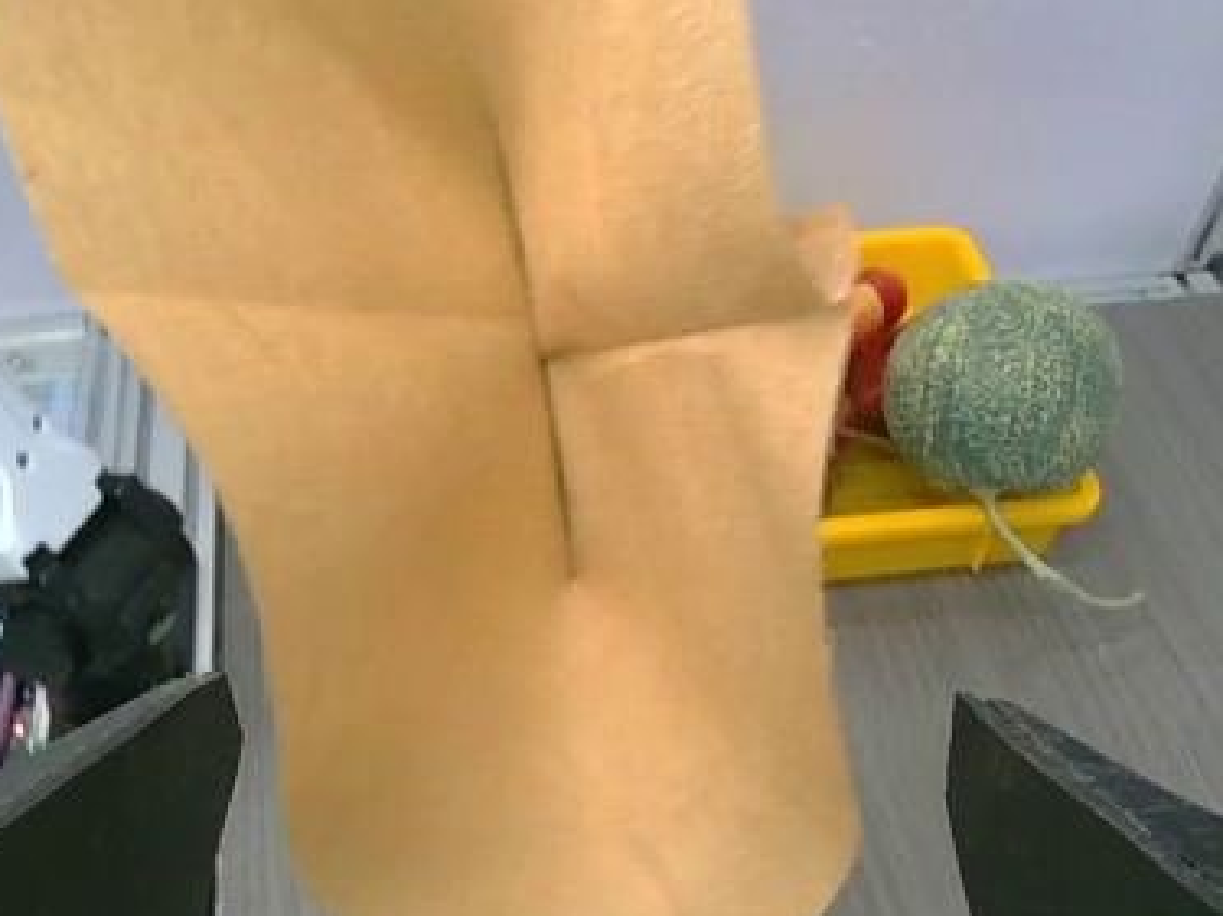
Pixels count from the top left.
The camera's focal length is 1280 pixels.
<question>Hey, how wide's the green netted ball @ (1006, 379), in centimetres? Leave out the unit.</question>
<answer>11.5</answer>
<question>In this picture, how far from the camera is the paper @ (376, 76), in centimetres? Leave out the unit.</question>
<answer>10.6</answer>
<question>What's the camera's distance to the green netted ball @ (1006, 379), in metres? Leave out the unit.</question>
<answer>0.622</answer>
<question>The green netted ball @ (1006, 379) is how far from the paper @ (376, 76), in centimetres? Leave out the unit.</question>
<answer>56.1</answer>
